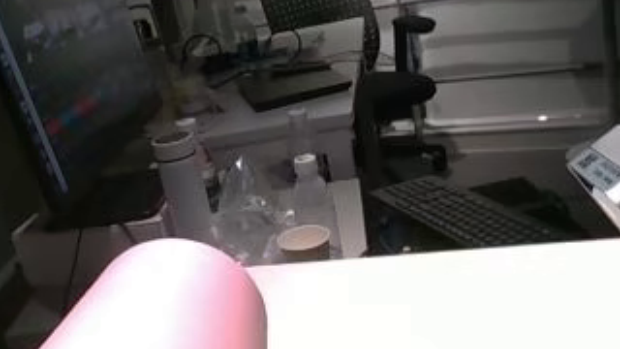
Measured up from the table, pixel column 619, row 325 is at 0 centimeters.
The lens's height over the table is 33 centimeters.
